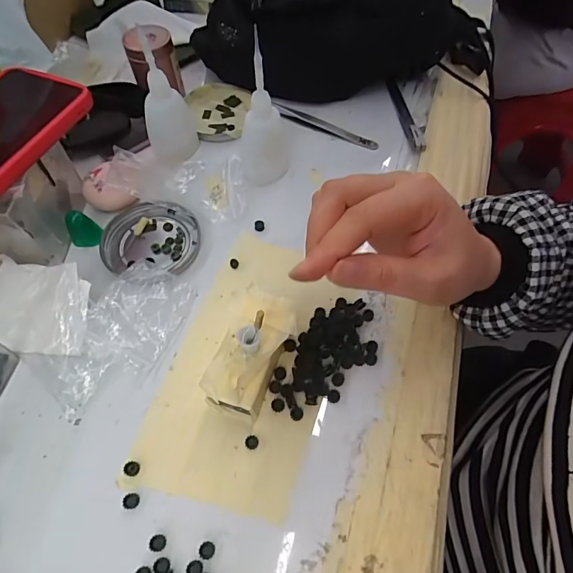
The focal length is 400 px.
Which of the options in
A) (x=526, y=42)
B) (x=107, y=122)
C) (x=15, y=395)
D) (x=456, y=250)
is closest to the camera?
(x=456, y=250)

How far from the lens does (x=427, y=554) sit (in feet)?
0.747

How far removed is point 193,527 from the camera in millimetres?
238

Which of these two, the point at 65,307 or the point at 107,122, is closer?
the point at 65,307

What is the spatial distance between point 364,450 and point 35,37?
47.0 centimetres

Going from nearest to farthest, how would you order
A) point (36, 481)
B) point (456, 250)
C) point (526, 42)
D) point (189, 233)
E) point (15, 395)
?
1. point (456, 250)
2. point (36, 481)
3. point (15, 395)
4. point (189, 233)
5. point (526, 42)

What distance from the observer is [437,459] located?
0.828 ft

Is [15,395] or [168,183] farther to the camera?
[168,183]

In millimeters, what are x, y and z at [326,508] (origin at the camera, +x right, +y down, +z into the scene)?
(25, 136, 242)

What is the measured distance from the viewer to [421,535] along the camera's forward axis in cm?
23.2

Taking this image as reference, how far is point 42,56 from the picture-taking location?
40.3cm

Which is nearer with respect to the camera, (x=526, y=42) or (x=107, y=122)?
(x=107, y=122)

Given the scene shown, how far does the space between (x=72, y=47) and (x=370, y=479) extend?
0.554 meters

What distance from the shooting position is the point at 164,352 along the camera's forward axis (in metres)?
0.292

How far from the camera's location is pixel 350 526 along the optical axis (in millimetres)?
236

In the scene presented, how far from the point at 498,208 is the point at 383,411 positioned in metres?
0.161

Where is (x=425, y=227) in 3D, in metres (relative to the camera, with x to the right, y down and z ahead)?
(0.073, -0.031, 0.208)

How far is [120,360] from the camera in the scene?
28.2 centimetres

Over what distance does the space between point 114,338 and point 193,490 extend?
11.7cm

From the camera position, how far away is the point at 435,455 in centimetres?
25.4

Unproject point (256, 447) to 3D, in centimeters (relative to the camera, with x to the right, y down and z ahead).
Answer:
(-1.9, 10.5, 25.9)

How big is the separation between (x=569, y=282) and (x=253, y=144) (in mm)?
275

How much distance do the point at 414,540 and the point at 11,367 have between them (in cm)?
29.3
